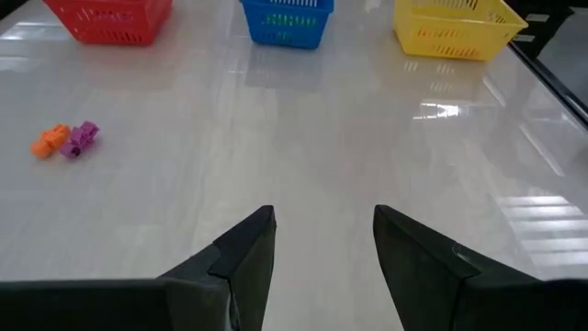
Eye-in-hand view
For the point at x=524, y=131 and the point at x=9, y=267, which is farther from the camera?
The point at x=524, y=131.
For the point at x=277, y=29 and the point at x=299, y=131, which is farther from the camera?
The point at x=277, y=29.
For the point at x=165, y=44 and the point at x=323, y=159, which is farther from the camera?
The point at x=165, y=44.
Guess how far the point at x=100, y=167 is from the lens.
25.4 centimeters.
